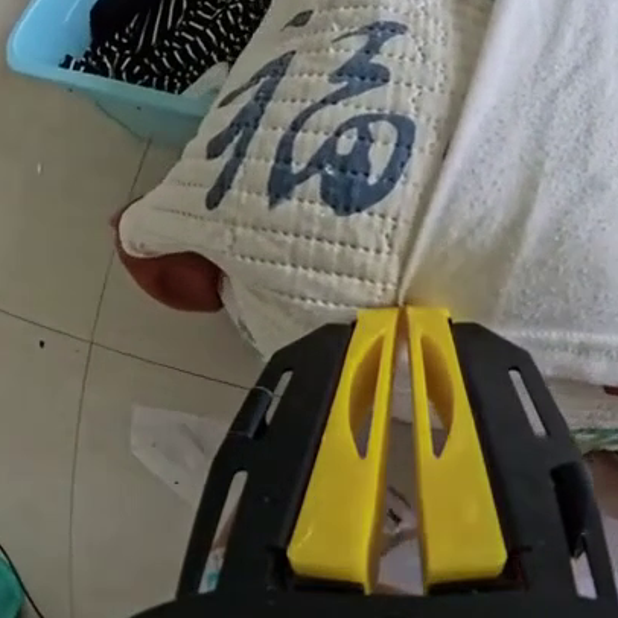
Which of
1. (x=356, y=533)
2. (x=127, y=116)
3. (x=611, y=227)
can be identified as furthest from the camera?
(x=127, y=116)

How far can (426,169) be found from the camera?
0.458ft

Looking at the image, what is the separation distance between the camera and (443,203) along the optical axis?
0.458ft

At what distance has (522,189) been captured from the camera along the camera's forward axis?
0.14 meters

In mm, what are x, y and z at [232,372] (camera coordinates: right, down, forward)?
(-114, 92, 627)

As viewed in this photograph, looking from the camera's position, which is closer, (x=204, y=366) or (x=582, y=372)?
(x=582, y=372)

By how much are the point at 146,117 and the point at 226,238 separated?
1.263ft

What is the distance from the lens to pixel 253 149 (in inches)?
6.23

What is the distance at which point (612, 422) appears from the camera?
20.0cm

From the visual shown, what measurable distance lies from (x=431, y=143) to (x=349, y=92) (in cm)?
3.7

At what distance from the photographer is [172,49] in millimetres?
481

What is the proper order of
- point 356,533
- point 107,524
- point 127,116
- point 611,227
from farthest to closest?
1. point 107,524
2. point 127,116
3. point 611,227
4. point 356,533

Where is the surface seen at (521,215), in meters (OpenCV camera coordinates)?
(0.074, -0.034, 0.135)

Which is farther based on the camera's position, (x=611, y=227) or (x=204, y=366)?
(x=204, y=366)

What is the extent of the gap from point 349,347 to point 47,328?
27.13 inches

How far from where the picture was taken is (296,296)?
16.6 centimetres

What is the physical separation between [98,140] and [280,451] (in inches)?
28.85

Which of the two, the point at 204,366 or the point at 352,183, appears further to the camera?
the point at 204,366

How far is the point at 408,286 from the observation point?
0.15 meters

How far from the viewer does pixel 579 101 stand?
13.4 cm

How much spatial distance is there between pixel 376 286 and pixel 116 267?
0.59 meters

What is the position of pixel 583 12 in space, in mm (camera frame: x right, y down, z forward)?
(118, -138, 138)

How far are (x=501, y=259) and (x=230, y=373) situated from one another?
21.01 inches
